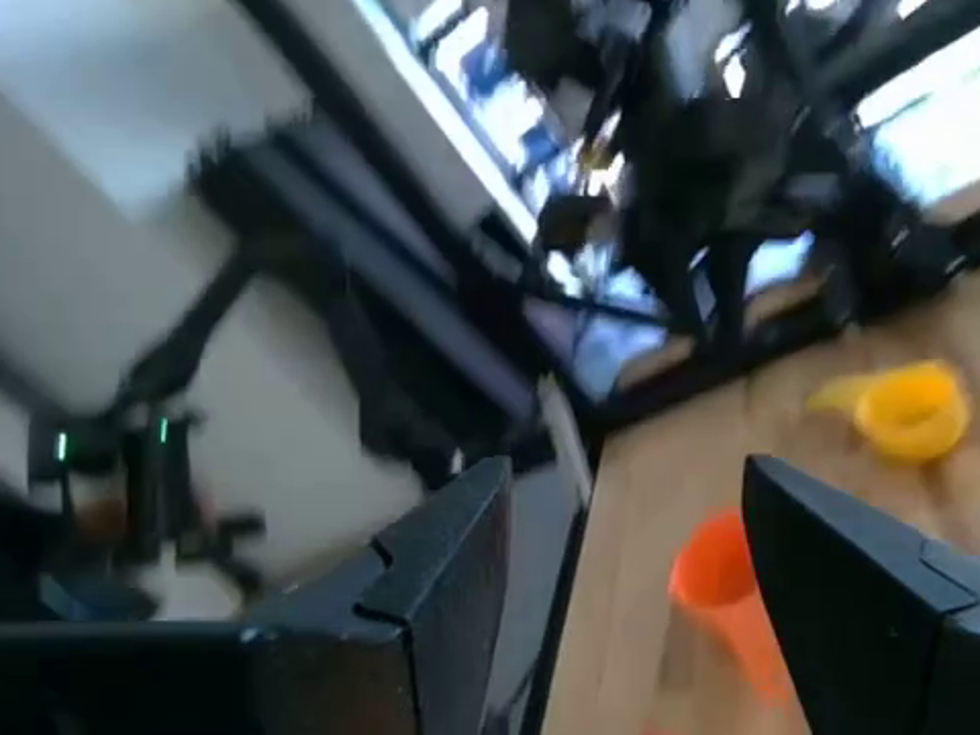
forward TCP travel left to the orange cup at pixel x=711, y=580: 29.2 centimeters
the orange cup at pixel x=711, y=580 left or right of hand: right
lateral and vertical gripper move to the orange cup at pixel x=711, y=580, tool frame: 8.8 centimeters right, 25.1 centimeters down
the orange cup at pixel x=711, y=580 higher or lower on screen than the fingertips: lower
